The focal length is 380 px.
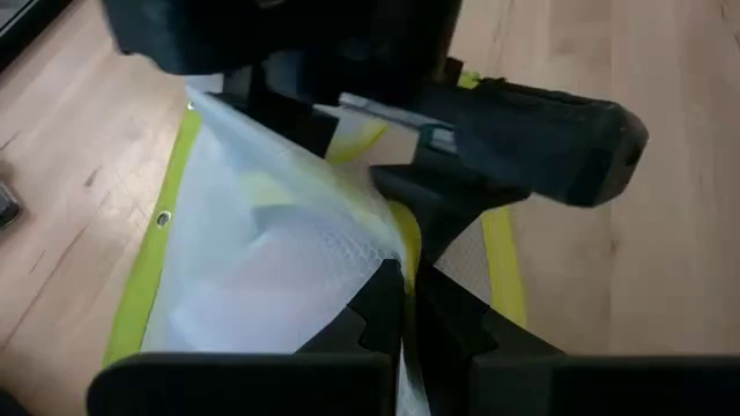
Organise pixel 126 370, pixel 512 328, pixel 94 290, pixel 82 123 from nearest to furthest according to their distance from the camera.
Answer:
pixel 126 370
pixel 512 328
pixel 94 290
pixel 82 123

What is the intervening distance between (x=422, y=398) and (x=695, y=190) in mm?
240

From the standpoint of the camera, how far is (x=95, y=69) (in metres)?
0.377

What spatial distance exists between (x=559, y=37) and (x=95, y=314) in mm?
401

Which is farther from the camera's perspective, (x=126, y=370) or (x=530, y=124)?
(x=530, y=124)

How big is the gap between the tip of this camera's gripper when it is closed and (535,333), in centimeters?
12.9

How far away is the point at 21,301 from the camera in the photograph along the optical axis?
25.7 centimetres

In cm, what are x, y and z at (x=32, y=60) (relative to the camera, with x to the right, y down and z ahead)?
(-36.8, -16.3, 40.2)

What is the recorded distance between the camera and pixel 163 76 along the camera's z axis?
13.93 inches

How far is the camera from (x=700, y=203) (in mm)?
222

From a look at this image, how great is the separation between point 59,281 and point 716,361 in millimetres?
340

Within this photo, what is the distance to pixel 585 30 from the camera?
304mm

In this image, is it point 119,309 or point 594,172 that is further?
point 119,309

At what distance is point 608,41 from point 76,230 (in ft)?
1.439

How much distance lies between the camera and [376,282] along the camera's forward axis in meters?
0.087

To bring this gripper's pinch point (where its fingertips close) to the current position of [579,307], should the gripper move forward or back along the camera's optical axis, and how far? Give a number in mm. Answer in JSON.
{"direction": "forward", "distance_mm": 94}

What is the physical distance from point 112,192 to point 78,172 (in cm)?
4.7

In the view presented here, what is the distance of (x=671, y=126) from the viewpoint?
250 millimetres

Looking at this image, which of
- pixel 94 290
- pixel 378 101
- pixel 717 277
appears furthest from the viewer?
pixel 94 290

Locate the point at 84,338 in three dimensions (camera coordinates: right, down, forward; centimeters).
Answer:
(-18.4, 8.1, 23.7)

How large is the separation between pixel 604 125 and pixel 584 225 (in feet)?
0.575

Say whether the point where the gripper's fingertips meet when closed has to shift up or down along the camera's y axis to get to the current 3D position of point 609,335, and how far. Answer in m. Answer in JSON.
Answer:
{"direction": "down", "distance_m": 0.047}

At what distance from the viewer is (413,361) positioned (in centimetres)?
8.8

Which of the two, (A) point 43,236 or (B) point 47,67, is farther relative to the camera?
(B) point 47,67

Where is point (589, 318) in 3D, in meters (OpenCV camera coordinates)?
(0.117, 0.058, 0.201)

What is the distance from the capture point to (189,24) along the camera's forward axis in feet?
0.263

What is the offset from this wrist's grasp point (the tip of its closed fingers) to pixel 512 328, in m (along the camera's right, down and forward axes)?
(0.015, 0.002, -0.044)
